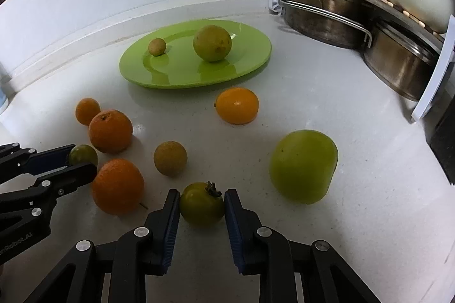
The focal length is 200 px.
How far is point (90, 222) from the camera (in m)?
0.133
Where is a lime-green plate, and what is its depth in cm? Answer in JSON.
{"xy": [178, 68], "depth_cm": 24.7}
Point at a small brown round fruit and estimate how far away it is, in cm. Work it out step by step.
Pixel: (169, 157)
Opposite edges: (162, 174), (178, 142)
Size in the image = sqrt((178 - 162)^2 + (174 - 142)^2) = 36 px
Physical size: about 2.6 cm
Depth = focal length * physical size / size in the image = 200 * 2.6 / 36 = 14.4 cm
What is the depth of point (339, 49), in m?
0.273
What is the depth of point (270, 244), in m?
0.067
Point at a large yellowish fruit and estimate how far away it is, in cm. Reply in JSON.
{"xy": [212, 40], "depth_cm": 21.4}
